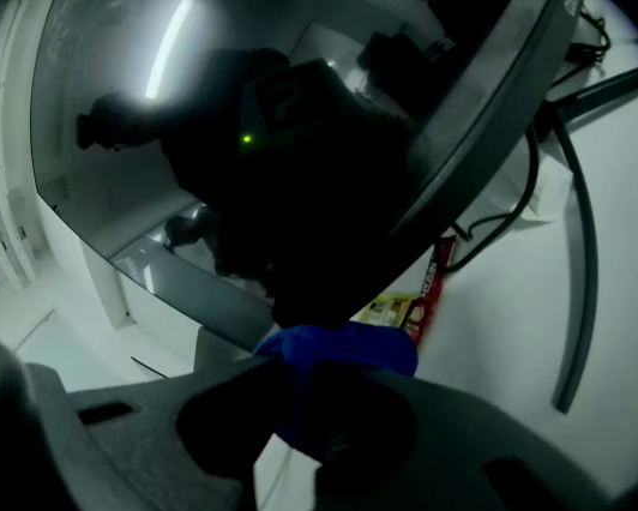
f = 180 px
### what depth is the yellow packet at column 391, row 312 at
Close to 21.1 centimeters.

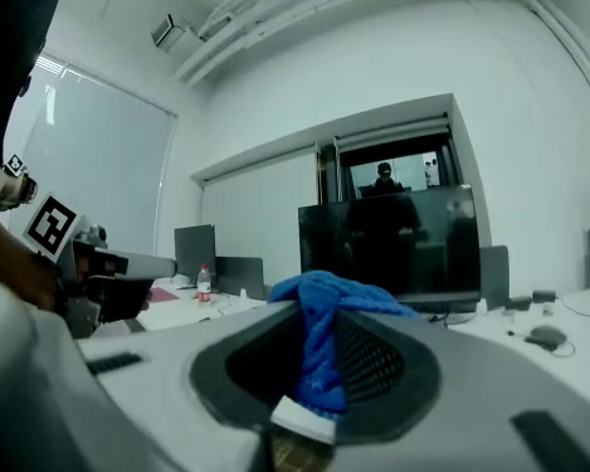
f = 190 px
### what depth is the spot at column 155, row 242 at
Close to 149.8 centimeters.

